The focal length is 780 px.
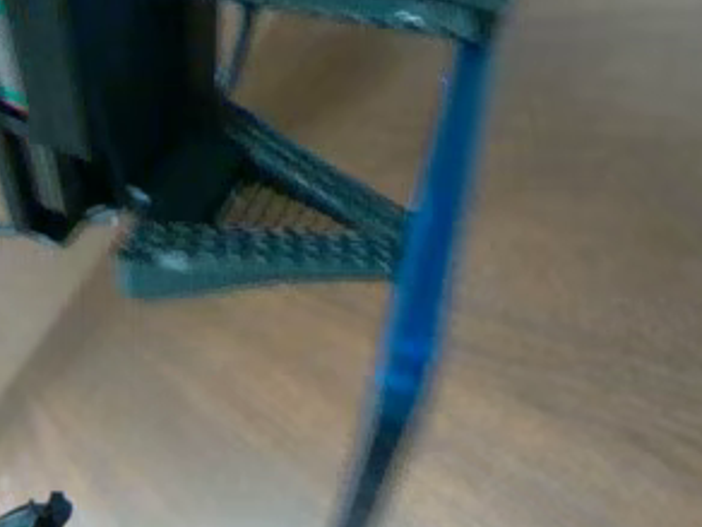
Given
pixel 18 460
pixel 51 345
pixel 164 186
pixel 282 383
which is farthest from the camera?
pixel 51 345

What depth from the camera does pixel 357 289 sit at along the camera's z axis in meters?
0.54

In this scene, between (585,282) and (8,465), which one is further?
(8,465)

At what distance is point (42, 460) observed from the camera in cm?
73.5

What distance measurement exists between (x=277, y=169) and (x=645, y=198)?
0.827 feet

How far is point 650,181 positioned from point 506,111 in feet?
0.50

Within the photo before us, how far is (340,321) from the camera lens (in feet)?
1.76

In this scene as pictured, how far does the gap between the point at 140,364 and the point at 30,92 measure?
0.56m

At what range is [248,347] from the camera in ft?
1.96

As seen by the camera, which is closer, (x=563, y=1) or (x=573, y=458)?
(x=573, y=458)

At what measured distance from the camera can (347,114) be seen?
2.297 feet

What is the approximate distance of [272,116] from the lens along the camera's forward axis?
31.91 inches

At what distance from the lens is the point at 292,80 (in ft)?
2.72

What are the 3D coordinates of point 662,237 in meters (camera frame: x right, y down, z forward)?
(0.160, -0.014, 0.384)

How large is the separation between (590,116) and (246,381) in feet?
0.99

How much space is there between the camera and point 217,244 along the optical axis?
208mm

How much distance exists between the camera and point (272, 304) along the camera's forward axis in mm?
609

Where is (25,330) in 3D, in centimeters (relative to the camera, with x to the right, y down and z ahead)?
(-34.9, 7.3, 89.3)

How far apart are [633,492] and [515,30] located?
38.3cm

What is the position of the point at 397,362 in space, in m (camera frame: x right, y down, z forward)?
(0.007, 0.014, 0.108)

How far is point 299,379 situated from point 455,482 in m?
0.17

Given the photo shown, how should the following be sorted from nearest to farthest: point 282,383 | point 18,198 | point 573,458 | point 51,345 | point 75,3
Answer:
point 75,3 < point 18,198 < point 573,458 < point 282,383 < point 51,345

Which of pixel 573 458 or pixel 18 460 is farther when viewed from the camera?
pixel 18 460
